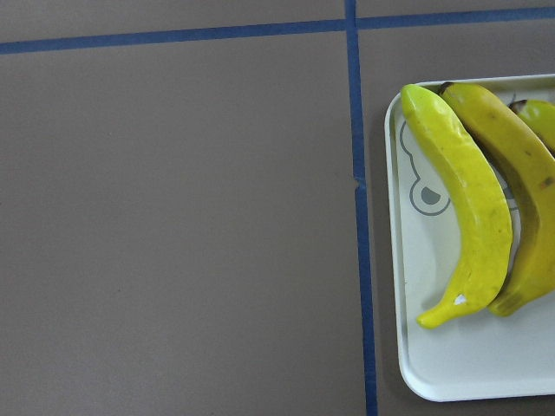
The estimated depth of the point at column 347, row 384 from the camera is 35.0cm.
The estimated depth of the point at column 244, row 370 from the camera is 35.3cm.
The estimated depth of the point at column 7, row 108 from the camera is 35.4cm.
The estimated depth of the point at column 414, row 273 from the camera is 34.8cm.
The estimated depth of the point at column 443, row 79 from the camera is 34.6cm.
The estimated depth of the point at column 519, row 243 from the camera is 34.2cm.
